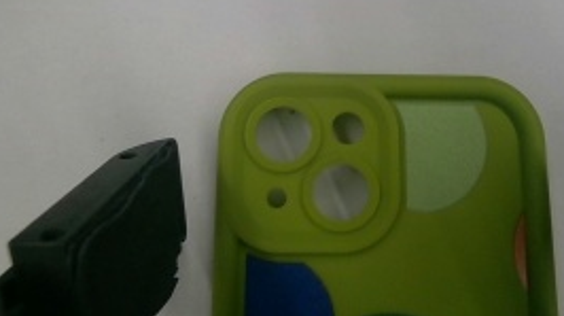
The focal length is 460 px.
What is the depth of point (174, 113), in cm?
11.9
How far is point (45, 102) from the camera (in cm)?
11.7
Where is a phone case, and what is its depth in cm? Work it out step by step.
Position in the image: (384, 281)
Edge pixels: (217, 229), (550, 229)
Size in pixels = 550 − 217 = 333 px
Real size ≈ 7.7 cm
Distance = focal length × real size ÷ size in pixels = 460 × 7.7 ÷ 333 = 10.6 cm
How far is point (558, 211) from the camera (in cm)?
12.0
